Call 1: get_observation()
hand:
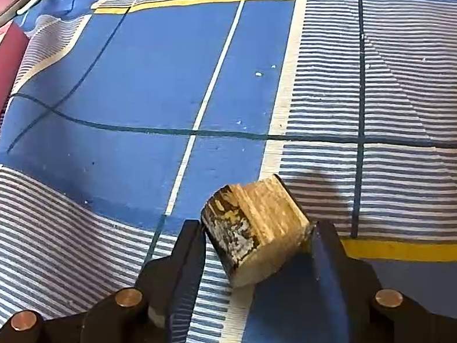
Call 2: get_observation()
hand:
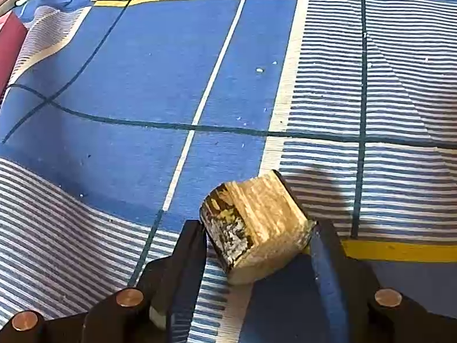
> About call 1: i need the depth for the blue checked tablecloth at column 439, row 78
Depth: 15.2 cm.
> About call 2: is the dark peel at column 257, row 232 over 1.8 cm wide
Yes
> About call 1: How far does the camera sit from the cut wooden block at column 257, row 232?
Close to 10.2 cm.
